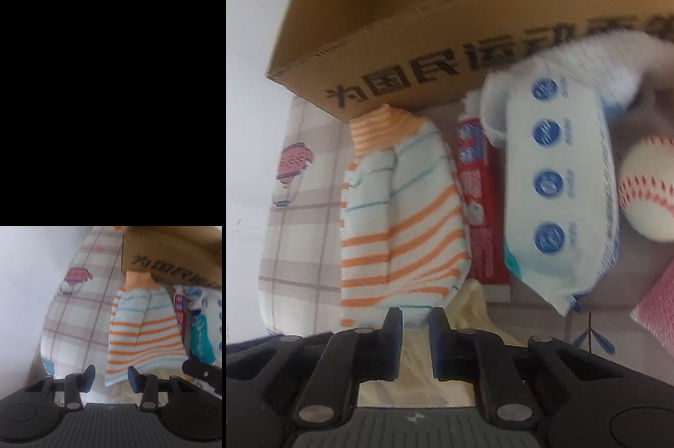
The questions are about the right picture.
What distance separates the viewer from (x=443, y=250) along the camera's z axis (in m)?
0.215

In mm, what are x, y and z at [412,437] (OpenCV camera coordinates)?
(-6, 37, 50)

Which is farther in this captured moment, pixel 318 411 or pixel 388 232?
pixel 388 232

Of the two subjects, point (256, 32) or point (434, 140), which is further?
point (256, 32)

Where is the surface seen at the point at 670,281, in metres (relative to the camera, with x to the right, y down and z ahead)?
(0.128, 0.031, 0.165)

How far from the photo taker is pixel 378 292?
0.244m

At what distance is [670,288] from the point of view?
0.163 meters

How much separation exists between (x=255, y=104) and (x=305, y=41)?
469mm

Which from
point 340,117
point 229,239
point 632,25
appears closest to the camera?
point 632,25

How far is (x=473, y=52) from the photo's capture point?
7.89 inches

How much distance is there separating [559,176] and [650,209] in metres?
0.054

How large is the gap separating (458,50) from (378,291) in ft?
0.582

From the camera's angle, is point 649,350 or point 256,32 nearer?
point 649,350

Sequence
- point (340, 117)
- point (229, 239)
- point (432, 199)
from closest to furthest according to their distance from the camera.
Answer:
point (432, 199) < point (340, 117) < point (229, 239)

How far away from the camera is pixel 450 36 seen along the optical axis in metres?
0.186

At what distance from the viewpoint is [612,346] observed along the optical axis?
0.186 metres

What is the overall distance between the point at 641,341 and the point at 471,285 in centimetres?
11.7

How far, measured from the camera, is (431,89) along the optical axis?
9.55 inches

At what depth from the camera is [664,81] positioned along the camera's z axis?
162 millimetres

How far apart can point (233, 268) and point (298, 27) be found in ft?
1.724

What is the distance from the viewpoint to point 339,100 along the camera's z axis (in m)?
0.252

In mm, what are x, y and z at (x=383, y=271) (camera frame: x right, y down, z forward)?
(-49, 35, 248)

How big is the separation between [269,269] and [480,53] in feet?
0.959
